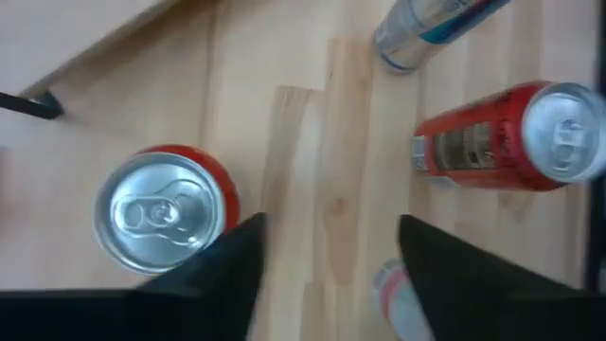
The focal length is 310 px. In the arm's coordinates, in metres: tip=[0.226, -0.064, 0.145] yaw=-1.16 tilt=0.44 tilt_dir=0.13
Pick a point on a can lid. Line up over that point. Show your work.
Can lid: at (564, 114)
Where the gripper would land: (295, 208)
Error right in the picture ~ 0.135 m
Error up in the picture ~ 0.054 m
Picture right, in the arm's axes = (cos(yaw), sin(yaw)) = (cos(-1.16), sin(-1.16)) = (0.399, -0.917)
Picture up, in the arm's axes = (-sin(yaw), cos(yaw)) = (0.917, 0.399)
Move = error right * picture right + error up * picture up = 0.135 * (0.399, -0.917) + 0.054 * (0.917, 0.399) = (0.103, -0.102) m
Target = tip + move = (0.226, -0.064) + (0.103, -0.102) = (0.329, -0.166) m
Length of the move = sqrt(0.103**2 + (-0.102)**2) = 0.145 m
Lined up to begin with (within 0.02 m)? 0.145 >= 0.02, so no
